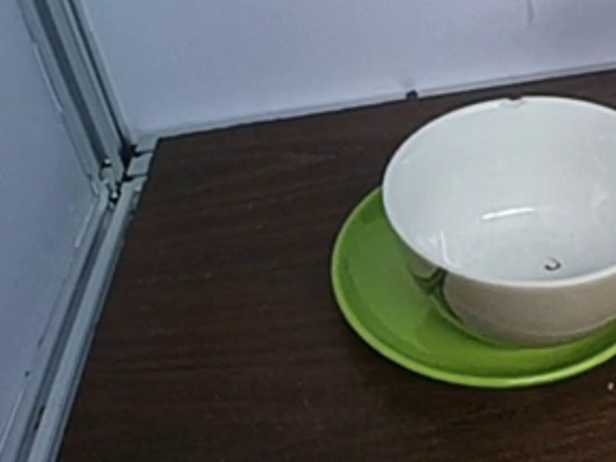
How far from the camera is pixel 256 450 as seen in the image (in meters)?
0.277

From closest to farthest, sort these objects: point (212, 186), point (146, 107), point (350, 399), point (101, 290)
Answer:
point (350, 399) → point (101, 290) → point (212, 186) → point (146, 107)

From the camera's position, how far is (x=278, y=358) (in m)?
0.315

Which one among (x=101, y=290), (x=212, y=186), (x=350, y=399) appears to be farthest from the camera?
(x=212, y=186)

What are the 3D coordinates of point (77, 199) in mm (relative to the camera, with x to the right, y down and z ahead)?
(-160, -21, 480)

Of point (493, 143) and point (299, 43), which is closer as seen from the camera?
point (493, 143)

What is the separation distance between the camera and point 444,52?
1.574ft

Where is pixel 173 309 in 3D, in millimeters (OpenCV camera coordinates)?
(-66, 40, 352)

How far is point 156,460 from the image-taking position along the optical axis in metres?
0.281

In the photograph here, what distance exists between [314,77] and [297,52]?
0.89 inches

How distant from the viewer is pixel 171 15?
0.465 metres

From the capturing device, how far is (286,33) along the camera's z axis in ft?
1.552

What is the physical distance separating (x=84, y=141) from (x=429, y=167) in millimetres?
289

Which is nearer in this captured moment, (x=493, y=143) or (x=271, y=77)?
(x=493, y=143)

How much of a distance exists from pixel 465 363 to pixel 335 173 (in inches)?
6.65

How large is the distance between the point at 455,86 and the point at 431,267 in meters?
0.279

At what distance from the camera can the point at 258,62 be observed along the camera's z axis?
19.18 inches

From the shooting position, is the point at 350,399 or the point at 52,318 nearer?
the point at 350,399

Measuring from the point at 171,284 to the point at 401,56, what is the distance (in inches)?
9.15

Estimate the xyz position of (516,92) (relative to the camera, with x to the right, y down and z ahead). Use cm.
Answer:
(14.2, -9.1, 46.6)

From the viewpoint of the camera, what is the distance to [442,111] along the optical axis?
1.509 feet

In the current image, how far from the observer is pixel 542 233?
31.1 centimetres

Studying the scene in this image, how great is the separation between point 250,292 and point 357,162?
11.4cm
